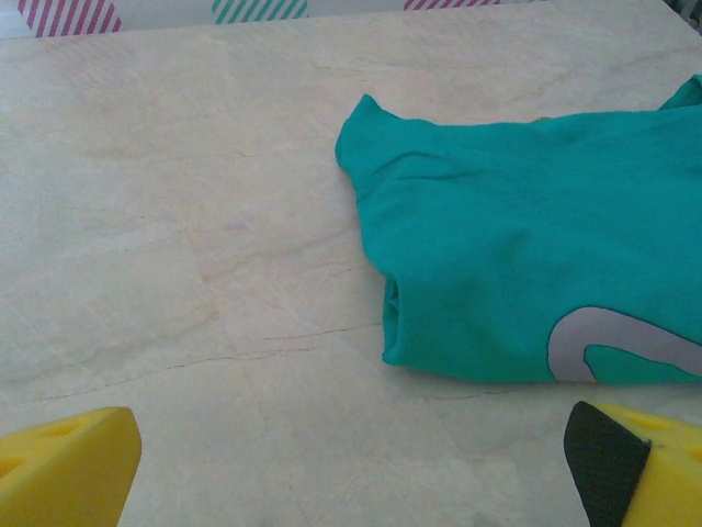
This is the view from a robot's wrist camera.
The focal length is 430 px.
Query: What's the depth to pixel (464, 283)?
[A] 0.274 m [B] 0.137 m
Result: B
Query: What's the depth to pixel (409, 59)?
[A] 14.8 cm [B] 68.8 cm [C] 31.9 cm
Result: C
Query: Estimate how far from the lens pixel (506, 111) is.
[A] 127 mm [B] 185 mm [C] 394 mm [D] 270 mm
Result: D
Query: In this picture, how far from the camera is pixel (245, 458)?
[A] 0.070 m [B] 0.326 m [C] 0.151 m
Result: C
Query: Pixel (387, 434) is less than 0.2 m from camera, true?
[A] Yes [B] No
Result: A
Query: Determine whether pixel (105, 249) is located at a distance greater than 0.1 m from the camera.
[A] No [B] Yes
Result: B
